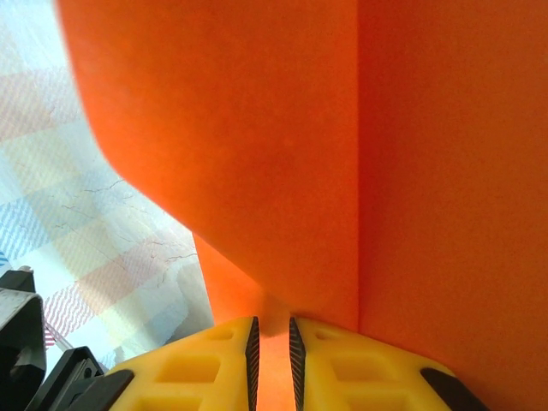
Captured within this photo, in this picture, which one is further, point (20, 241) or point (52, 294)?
point (52, 294)

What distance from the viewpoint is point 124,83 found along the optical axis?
67 millimetres

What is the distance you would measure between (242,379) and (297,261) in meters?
0.026

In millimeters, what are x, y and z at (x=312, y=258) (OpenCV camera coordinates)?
(9, 11, 73)

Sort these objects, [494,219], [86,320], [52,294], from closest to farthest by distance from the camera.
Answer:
[494,219] < [86,320] < [52,294]

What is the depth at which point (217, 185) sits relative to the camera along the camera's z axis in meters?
0.074

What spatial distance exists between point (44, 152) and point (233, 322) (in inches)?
5.30

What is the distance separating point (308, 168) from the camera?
65 mm

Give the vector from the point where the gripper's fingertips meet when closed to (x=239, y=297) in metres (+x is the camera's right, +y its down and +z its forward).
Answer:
(-0.010, -0.009, 0.004)

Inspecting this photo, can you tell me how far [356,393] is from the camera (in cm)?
5.6

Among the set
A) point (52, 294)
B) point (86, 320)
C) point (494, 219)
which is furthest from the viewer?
point (52, 294)

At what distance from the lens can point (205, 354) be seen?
69 millimetres

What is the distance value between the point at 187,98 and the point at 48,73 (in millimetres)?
83

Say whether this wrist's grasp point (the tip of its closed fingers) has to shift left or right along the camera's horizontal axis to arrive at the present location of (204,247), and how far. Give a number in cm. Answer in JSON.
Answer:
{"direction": "left", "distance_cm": 2.0}

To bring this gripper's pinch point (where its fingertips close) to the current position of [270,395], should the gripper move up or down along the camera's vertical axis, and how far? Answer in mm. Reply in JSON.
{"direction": "down", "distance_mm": 28}

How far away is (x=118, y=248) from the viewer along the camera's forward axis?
0.155 m

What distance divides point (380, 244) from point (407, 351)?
0.081 ft

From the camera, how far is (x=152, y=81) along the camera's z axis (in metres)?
0.066

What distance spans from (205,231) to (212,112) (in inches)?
1.17

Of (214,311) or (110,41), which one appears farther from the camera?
(214,311)

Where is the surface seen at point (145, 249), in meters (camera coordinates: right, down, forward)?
(-0.050, 0.017, 0.135)

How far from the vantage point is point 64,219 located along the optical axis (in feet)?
0.621

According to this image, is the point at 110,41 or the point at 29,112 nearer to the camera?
the point at 110,41

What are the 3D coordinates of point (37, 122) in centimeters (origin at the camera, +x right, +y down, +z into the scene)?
(-10.1, -3.7, 14.5)

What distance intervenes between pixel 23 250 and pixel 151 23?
14.54 inches

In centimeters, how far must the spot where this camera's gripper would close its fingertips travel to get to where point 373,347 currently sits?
3.1

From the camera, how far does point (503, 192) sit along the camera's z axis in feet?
0.150
